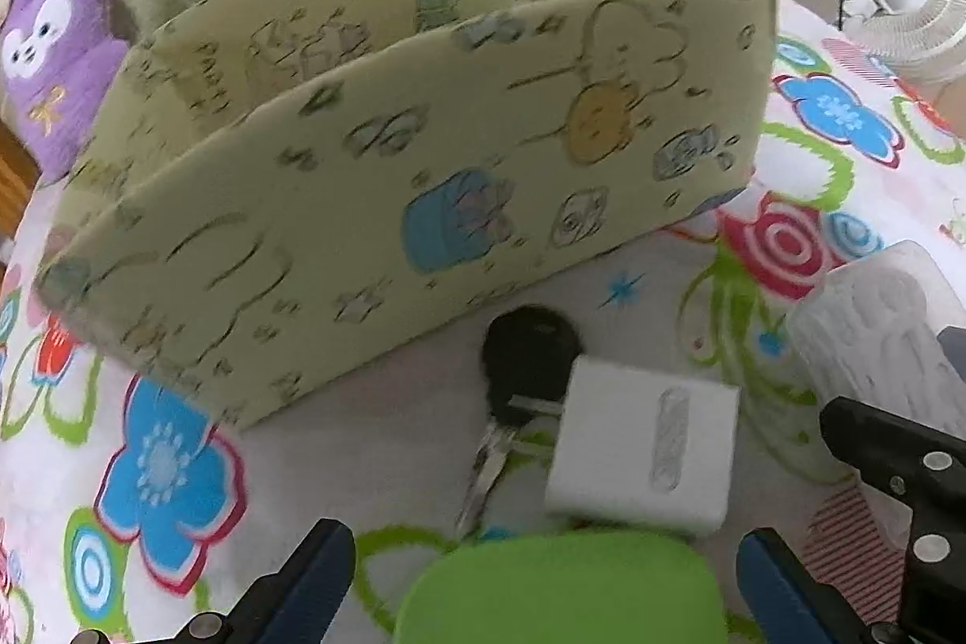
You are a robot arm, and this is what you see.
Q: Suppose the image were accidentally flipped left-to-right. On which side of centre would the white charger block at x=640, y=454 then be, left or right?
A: left
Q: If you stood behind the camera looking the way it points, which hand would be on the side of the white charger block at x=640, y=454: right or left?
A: right
